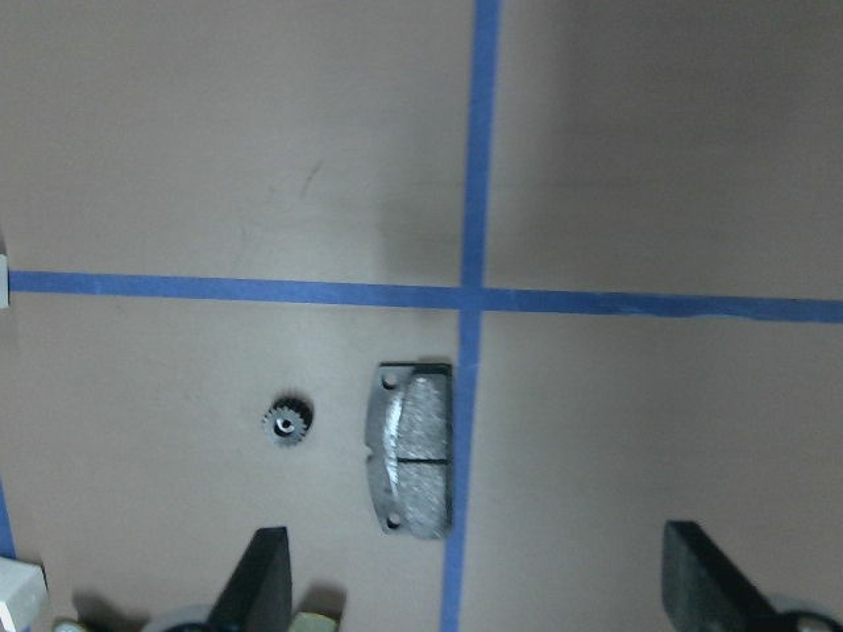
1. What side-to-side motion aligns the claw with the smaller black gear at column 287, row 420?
0.078 m left, roughly.
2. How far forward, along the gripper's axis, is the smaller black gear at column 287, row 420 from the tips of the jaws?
0.128 m.
